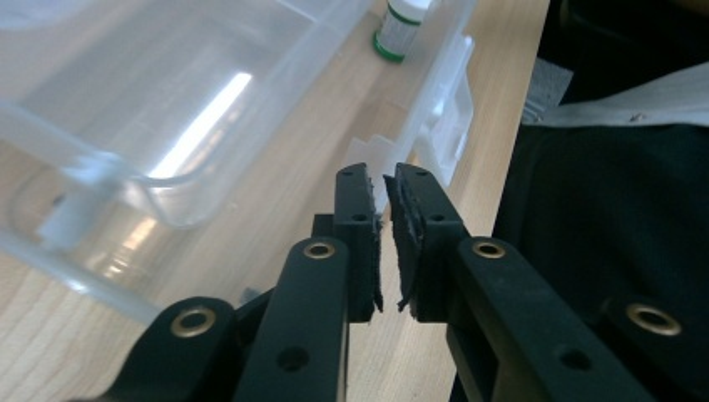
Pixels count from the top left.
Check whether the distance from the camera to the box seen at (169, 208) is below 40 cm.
yes
